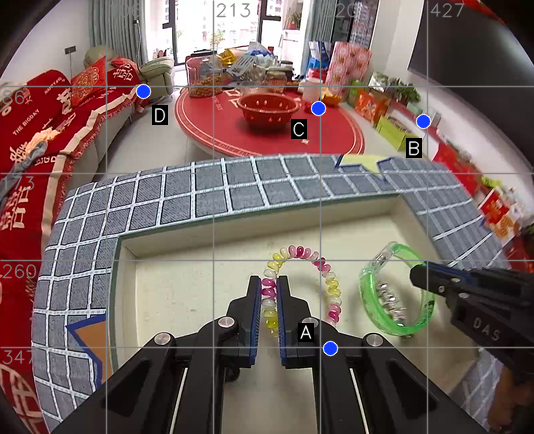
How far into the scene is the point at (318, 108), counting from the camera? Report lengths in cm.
72.8 cm

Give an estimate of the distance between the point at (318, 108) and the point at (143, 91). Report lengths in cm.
169.8 cm

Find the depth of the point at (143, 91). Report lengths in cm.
143.0 cm

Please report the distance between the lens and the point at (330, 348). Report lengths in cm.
6.0 cm

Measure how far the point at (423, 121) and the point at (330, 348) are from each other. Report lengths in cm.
221.7 cm

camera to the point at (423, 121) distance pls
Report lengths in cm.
140.2 cm

